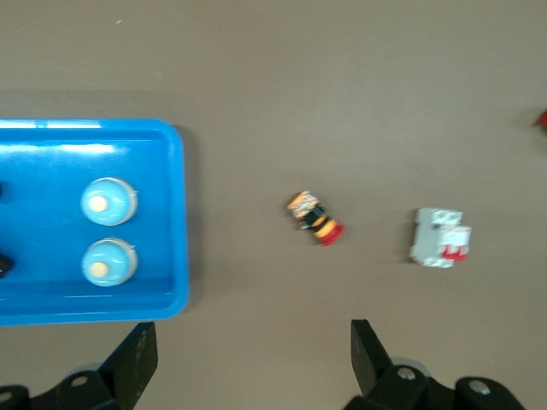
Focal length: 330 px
### So is the surface at [468, 202] further from the camera than 90 cm, would you say? True or false?
False.

### The surface at [77, 329] and the surface at [97, 370]: which of them is farther from the lens?
For the surface at [77, 329] versus the surface at [97, 370], the deeper object is the surface at [77, 329].

### Quick one: depth of the surface at [443, 100] in cm?
The surface at [443, 100] has a depth from the camera of 46.6 cm.

